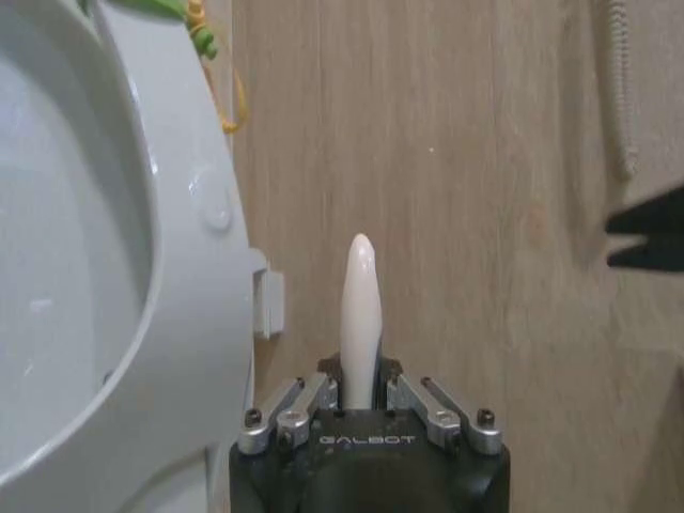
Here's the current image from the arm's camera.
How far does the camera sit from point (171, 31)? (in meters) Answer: about 0.306 meters
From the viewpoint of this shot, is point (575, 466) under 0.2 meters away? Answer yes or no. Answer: no
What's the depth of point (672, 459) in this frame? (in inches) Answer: about 15.8 inches
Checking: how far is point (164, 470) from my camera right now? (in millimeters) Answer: about 263 millimeters
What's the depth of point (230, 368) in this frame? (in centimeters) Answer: about 29.1 centimeters
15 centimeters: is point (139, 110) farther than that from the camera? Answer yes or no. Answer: yes
